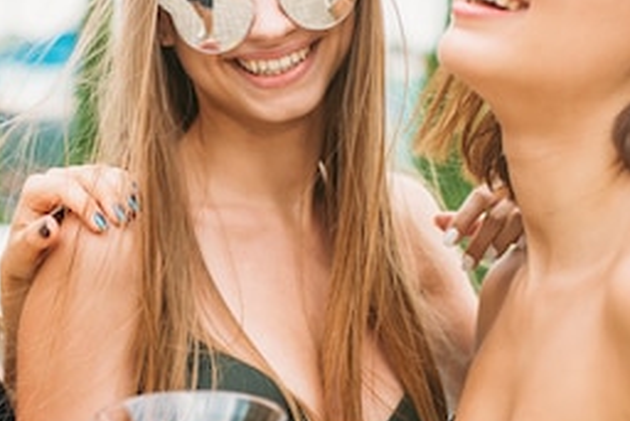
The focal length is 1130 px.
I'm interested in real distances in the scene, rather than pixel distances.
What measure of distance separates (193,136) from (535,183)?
881 millimetres

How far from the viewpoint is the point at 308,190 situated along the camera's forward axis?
2.85 m

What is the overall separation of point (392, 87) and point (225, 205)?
0.57 meters

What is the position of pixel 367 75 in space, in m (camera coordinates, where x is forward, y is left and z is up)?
(2.73, -0.12, 0.32)

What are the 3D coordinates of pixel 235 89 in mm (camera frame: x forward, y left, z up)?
(2504, 178, 265)

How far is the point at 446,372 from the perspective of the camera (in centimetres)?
285

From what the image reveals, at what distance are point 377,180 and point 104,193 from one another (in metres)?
0.68

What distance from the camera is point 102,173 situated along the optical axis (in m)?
2.52

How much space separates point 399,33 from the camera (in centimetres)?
267

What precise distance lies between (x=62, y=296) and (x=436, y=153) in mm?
1037

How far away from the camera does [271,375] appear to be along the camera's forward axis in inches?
95.5

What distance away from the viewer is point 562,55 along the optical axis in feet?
6.93

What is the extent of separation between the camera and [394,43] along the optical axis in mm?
3045

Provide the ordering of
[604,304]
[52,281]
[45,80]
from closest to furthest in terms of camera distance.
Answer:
[604,304] → [52,281] → [45,80]

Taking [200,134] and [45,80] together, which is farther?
[45,80]

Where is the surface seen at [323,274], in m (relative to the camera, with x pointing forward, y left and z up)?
(2.75, -0.02, -0.16)

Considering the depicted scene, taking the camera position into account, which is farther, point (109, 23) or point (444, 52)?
point (109, 23)

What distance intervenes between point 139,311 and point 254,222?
17.7 inches

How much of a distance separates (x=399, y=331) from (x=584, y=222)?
59cm

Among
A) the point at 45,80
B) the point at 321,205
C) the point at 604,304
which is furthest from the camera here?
the point at 45,80

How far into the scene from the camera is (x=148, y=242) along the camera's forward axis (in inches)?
96.1

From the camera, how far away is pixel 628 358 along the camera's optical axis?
1.92 meters

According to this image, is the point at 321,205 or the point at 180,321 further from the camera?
the point at 321,205
